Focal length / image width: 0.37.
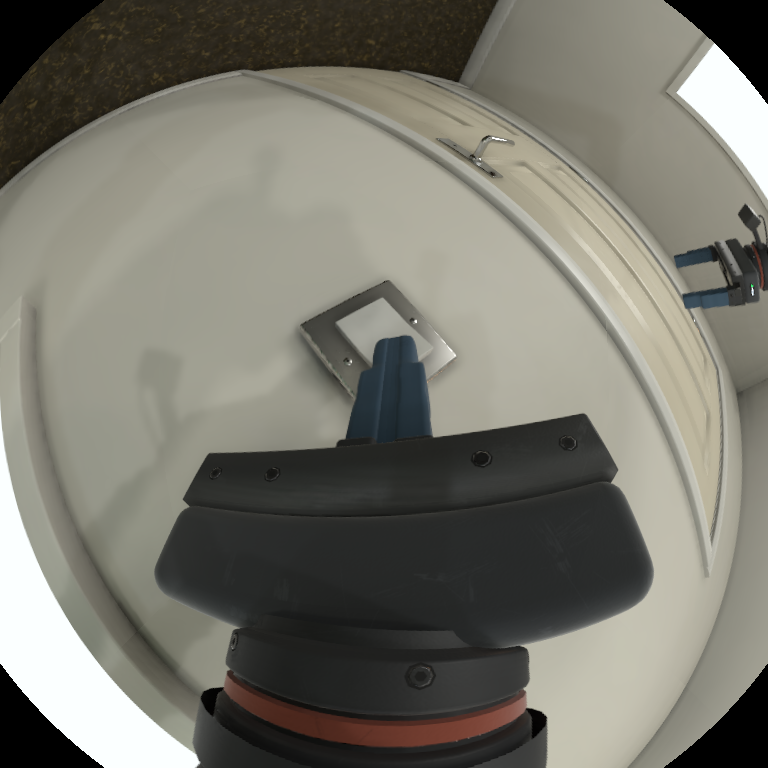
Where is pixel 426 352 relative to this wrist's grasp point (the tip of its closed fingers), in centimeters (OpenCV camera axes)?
(2.2, -0.5, 4.2)

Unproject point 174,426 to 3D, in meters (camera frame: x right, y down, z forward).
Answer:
(-0.139, 0.028, 0.154)

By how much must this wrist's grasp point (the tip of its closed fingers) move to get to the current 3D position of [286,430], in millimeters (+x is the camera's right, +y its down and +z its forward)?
(-69, 46, 22)

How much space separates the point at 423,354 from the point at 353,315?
56 millimetres

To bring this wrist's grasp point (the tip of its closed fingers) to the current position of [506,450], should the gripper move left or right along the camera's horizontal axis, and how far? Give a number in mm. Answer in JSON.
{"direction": "right", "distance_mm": 19}

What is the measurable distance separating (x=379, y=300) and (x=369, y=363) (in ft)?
0.177

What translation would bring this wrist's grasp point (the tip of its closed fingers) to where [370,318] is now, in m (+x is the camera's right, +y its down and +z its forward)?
(-0.017, -0.030, 0.047)

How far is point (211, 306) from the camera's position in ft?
0.619

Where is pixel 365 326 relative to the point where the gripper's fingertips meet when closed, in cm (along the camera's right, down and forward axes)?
(-2.0, -2.3, 4.4)

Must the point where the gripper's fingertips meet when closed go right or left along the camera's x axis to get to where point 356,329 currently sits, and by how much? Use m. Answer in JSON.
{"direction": "left", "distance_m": 0.026}

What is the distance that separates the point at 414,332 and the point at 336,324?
55mm

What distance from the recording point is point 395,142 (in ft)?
1.185

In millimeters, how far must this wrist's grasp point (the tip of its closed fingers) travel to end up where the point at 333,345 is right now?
57

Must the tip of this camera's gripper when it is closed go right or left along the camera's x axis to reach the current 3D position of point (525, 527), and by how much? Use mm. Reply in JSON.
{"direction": "right", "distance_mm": 17}

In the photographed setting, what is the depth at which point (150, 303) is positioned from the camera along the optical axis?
0.576 ft

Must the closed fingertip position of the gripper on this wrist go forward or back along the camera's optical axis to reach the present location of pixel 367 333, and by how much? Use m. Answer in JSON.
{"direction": "forward", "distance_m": 0.042}

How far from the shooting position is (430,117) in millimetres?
502

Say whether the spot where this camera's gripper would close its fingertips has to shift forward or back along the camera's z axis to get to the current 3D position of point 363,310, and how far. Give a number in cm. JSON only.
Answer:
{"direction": "forward", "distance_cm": 4.9}

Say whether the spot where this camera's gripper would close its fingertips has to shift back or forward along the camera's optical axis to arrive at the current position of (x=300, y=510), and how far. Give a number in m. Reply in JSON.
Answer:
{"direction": "back", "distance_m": 0.096}

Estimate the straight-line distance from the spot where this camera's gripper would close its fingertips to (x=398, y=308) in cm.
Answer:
7.5
